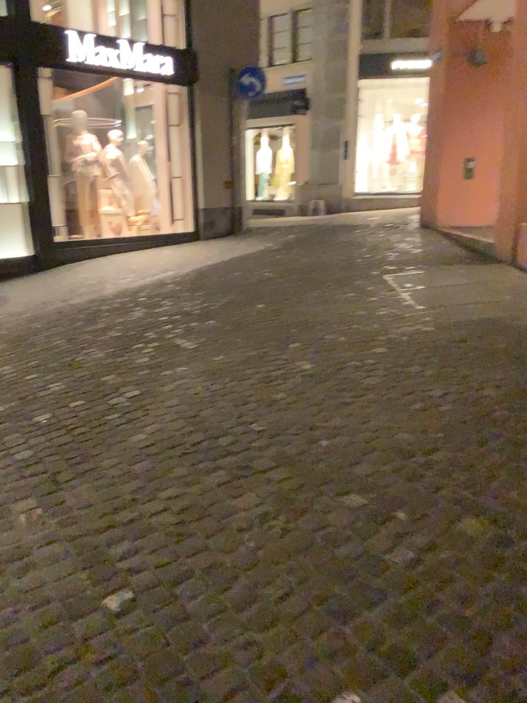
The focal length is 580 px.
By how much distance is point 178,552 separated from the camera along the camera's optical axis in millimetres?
2057

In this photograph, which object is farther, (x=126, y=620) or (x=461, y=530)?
(x=461, y=530)

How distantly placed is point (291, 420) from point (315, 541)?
1000mm

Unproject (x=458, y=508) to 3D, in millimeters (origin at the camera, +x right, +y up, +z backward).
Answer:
(721, -604, -2137)

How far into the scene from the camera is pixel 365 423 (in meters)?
2.88

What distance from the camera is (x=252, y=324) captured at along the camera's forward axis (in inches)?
189

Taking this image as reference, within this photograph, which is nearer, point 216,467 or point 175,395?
point 216,467

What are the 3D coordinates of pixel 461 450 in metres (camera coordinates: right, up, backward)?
(0.87, -0.46, -2.53)

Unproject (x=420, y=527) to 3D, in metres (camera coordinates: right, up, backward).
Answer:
(0.56, -0.65, -2.05)

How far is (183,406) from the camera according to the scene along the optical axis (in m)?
3.31

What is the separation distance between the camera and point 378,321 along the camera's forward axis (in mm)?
4523

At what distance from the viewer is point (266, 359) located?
154 inches

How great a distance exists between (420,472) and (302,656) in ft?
3.36

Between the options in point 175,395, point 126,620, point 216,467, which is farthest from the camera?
point 175,395

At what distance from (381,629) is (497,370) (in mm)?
2119

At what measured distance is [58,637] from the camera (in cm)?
173

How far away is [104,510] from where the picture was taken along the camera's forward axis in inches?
92.6

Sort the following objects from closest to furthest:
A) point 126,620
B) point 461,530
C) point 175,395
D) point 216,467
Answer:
point 126,620, point 461,530, point 216,467, point 175,395

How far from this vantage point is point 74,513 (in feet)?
7.74

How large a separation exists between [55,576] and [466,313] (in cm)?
359

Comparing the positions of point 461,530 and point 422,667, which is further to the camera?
point 461,530

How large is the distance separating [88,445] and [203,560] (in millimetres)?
1199

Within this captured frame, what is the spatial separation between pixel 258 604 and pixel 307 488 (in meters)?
0.65
